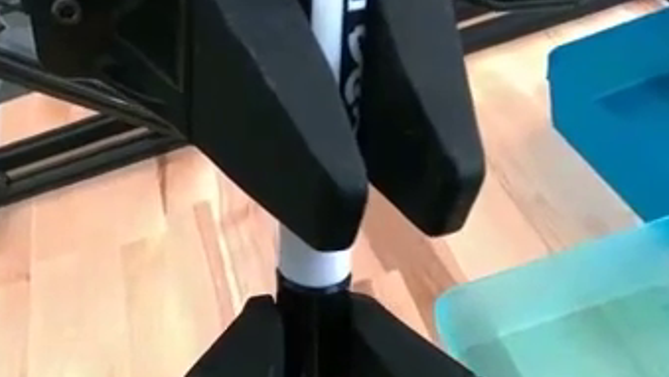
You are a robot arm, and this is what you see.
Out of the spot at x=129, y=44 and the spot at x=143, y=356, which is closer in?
spot at x=129, y=44
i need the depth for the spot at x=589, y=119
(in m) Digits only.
0.574
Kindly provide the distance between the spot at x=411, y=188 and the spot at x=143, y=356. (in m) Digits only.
0.446
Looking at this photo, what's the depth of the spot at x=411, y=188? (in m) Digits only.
0.080
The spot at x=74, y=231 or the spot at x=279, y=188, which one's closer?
spot at x=279, y=188
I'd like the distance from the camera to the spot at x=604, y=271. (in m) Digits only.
0.441
